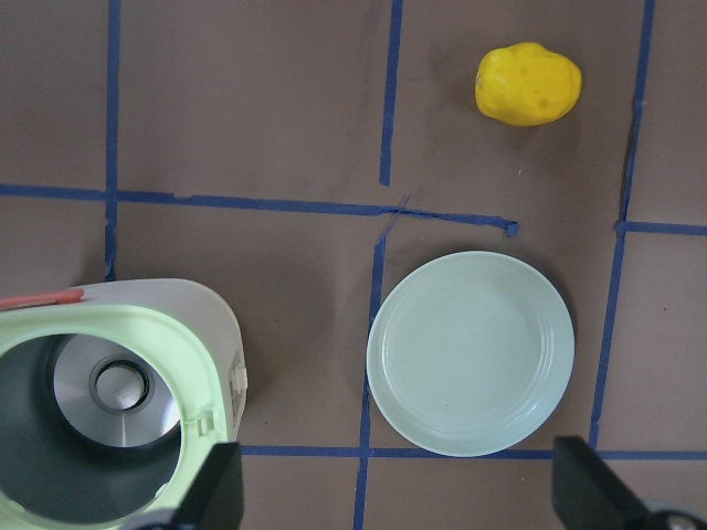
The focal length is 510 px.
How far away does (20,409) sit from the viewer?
1.307ft

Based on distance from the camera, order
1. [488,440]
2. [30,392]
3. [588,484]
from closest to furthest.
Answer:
[588,484], [30,392], [488,440]

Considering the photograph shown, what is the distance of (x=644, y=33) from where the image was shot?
19.17 inches

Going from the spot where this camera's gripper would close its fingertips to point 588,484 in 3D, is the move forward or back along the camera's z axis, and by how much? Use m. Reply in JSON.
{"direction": "back", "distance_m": 0.037}

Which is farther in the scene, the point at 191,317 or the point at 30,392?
the point at 30,392

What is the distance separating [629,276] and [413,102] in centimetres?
27.8

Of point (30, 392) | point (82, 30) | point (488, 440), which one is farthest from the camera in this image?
point (488, 440)

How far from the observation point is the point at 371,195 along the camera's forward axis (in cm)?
48.5

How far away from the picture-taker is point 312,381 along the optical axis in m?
0.503

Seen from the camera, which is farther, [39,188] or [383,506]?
[383,506]

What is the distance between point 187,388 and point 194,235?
19.8cm

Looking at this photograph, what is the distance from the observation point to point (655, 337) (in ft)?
1.731

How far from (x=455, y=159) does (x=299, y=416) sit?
292mm

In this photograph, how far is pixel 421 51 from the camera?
1.546 feet

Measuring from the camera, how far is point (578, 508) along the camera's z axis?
130 millimetres

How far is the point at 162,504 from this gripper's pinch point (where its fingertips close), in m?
0.238

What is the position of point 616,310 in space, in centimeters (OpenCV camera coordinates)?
(26.6, 4.5, 52.0)

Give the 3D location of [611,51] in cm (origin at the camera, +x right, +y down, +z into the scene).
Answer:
(24.4, -20.5, 48.6)

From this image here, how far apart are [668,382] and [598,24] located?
368 millimetres

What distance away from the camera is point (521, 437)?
0.509 m

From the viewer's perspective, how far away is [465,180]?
0.490 m

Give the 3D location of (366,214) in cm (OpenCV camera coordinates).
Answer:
(1.1, -4.9, 48.7)

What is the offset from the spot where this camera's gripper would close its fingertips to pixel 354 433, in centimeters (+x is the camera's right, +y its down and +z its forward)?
(-1.3, 10.9, 35.4)

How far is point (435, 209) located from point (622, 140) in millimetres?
195

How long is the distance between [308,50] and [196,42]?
99 mm

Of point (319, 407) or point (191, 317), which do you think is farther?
point (319, 407)

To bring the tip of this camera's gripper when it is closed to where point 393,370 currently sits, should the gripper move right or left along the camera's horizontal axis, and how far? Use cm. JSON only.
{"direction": "right", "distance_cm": 2.5}
